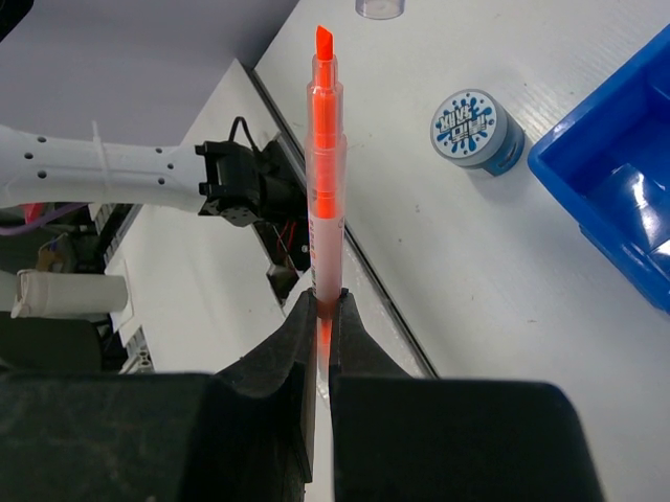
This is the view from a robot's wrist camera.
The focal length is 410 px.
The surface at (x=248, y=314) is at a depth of 62.4 cm.
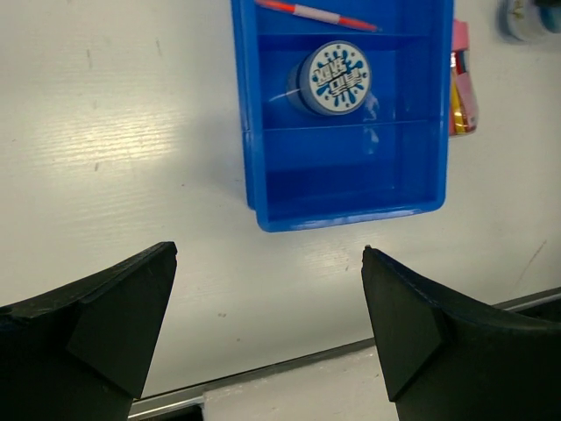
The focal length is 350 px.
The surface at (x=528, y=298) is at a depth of 53.3 cm.
